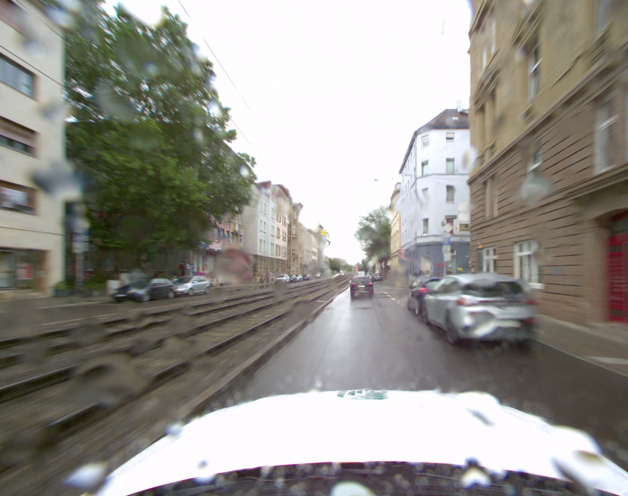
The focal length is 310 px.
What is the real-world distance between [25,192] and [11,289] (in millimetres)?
5338

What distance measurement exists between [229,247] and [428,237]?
25.9 m

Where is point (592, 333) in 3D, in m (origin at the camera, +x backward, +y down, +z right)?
(-6.40, 2.01, 6.67)

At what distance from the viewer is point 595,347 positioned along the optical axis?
211 inches

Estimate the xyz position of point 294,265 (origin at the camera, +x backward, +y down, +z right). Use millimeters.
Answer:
(-75892, 4338, -4290)

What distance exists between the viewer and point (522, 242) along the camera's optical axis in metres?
11.0

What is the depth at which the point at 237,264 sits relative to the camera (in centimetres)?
5105

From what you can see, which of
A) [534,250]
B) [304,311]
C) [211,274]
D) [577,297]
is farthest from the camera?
[211,274]

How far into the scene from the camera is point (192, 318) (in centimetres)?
1130

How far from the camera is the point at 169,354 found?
648cm

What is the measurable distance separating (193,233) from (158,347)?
76.0 feet

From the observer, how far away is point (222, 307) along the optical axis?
15696mm

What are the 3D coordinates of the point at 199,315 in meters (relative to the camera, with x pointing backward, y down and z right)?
(-11.72, 2.46, -4.05)

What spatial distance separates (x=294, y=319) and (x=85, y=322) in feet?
21.2

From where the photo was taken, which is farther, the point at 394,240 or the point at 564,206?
the point at 394,240

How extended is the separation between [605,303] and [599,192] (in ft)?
9.29

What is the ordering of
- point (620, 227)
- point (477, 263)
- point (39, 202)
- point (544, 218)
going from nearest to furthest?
point (620, 227)
point (544, 218)
point (477, 263)
point (39, 202)

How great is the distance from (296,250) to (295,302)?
187ft

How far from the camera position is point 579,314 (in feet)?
24.4

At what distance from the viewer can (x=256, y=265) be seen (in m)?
50.5

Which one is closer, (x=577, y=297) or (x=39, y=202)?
(x=577, y=297)

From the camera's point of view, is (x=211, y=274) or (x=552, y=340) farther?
(x=211, y=274)

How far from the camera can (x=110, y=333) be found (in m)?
9.13
